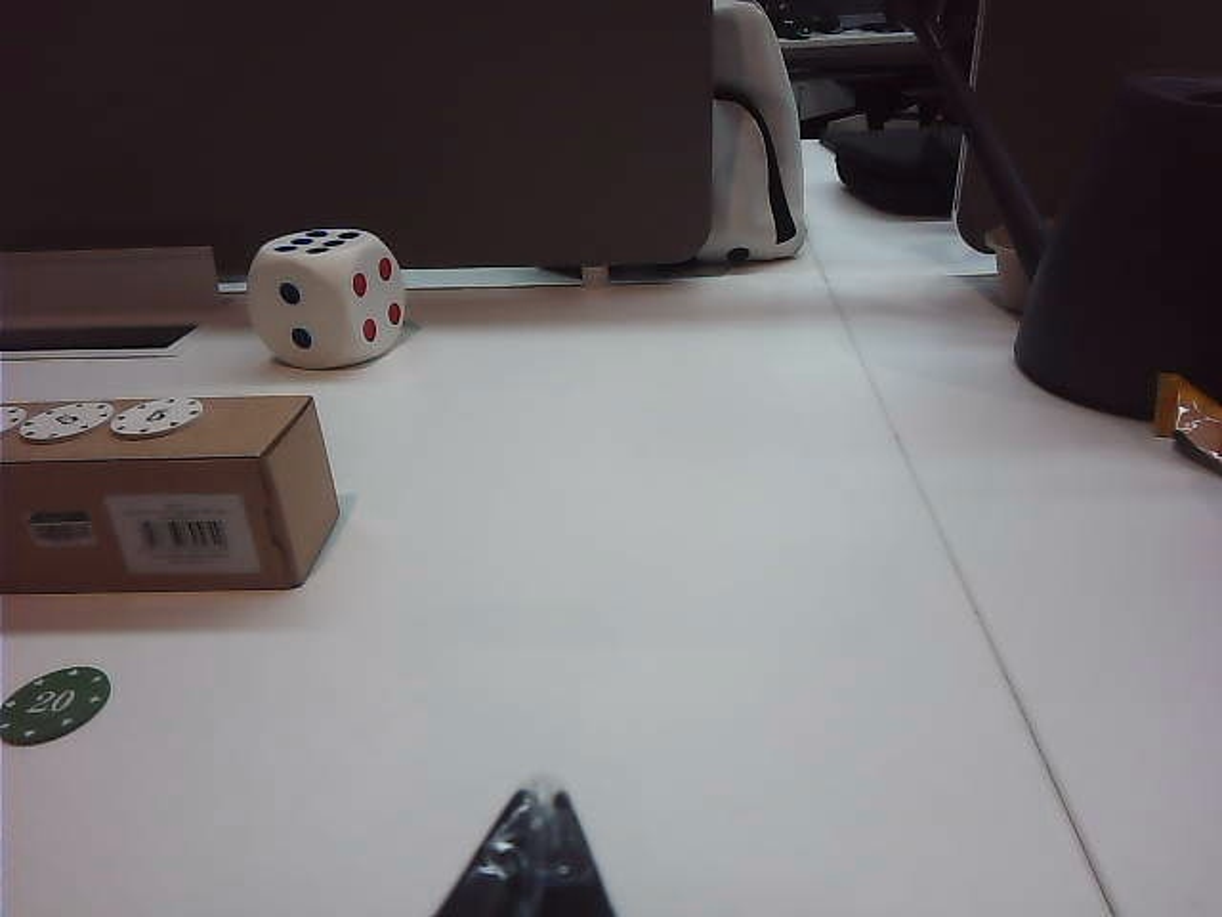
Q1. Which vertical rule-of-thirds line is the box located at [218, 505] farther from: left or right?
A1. Right

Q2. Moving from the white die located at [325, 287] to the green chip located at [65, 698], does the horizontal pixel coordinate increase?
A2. No

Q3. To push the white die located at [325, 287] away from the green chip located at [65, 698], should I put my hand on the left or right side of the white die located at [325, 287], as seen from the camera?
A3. Left

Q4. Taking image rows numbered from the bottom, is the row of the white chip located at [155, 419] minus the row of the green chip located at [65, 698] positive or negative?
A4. Positive

